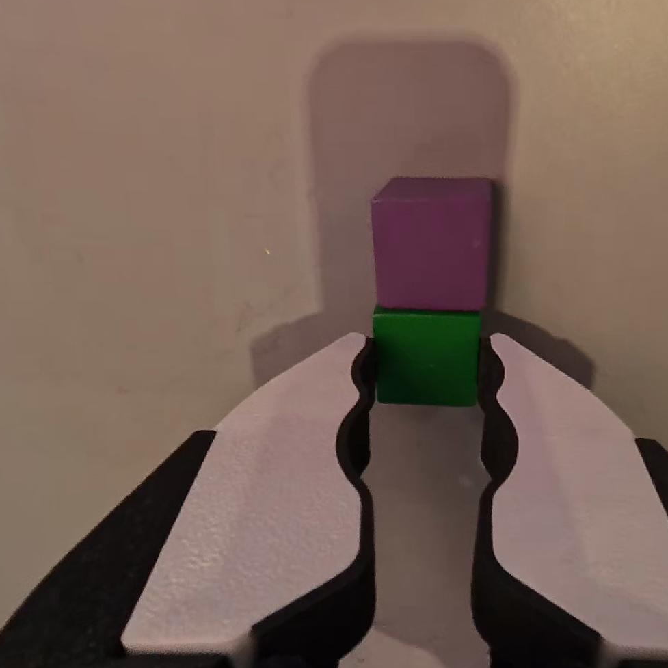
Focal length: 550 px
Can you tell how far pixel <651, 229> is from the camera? Looking through the camera, pixel <651, 229> is about 126 mm away.
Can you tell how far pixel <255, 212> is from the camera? Looking through the camera, pixel <255, 212> is about 156 mm away.
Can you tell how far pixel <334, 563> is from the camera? Looking through the camera, pixel <334, 563> is about 71 mm away.
